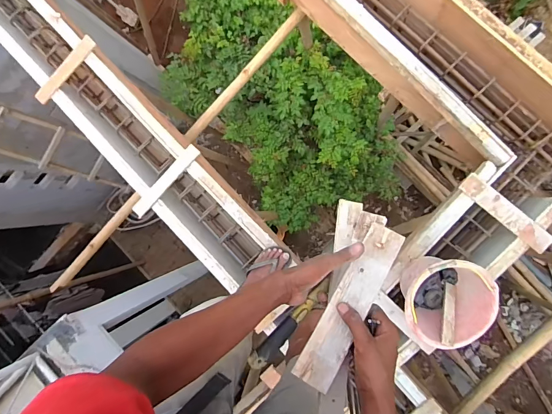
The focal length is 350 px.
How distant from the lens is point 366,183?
2.591 meters

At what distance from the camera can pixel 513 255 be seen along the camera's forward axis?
1.170m

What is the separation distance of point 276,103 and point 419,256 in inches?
63.38

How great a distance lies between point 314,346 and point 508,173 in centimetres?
113.2

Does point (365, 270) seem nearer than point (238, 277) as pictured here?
Yes

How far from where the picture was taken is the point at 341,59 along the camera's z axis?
2.490 m

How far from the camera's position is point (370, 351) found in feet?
1.589

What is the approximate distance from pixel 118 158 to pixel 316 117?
1357mm

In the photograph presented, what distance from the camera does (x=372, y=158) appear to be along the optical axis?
8.537 feet

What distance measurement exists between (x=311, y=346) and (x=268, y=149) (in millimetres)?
1943

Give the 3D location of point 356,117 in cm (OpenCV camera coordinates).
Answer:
(58.6, -64.8, 254.0)

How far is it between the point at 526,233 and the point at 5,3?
2.455 meters

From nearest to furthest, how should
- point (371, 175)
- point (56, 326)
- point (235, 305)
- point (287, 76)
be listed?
point (235, 305) → point (56, 326) → point (287, 76) → point (371, 175)

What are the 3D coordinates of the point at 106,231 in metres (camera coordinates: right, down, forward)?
(-0.989, 0.145, 2.037)

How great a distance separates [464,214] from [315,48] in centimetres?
150.8

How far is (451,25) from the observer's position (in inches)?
47.12

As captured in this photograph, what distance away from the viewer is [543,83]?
1140 millimetres

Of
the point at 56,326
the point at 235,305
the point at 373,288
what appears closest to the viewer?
the point at 235,305

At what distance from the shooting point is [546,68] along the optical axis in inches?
43.69

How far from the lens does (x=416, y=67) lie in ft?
4.014

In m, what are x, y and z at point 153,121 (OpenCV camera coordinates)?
(-0.489, -0.341, 1.391)

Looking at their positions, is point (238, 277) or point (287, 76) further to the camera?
point (287, 76)
